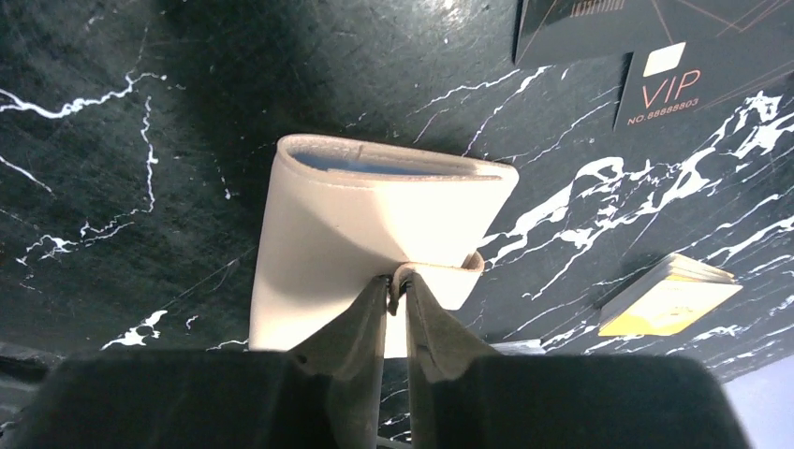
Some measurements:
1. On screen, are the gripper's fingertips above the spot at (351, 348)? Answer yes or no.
Yes
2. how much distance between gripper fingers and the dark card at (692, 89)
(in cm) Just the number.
12.2
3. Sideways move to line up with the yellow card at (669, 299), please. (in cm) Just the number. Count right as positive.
+16.4
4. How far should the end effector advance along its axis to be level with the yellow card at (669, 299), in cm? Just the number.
3.8
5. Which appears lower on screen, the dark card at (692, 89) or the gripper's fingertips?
The gripper's fingertips
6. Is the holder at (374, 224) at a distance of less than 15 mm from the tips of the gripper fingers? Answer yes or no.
No
